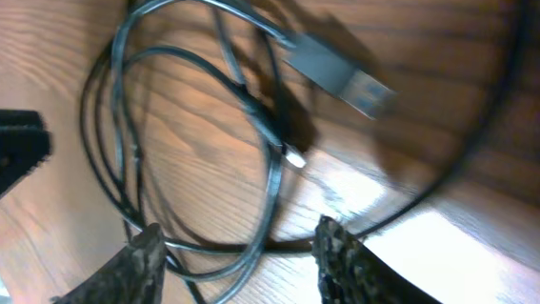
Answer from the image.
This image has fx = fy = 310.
In the gripper's forward direction, the gap from the tips to the USB plug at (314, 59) measures 47 millimetres.
Relative to the jaws, the side-to-side position of the USB plug is 31 millimetres to the right.
In the wrist camera frame, the gripper points at the USB plug by going up.
